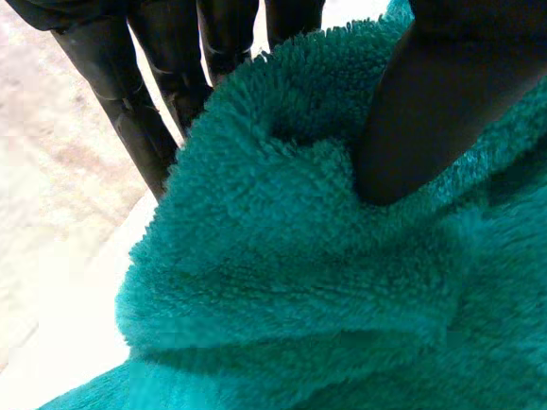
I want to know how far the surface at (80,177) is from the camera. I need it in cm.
It's roughly 51.3 cm from the lens.
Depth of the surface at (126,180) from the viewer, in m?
0.555 m, roughly.
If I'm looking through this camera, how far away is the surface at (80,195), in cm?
It's about 51.1 cm away.
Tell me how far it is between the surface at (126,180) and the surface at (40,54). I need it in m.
Somewhere around 0.197 m.
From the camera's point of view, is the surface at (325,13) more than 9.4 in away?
Yes
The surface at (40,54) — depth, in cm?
Roughly 50.3 cm from the viewpoint.
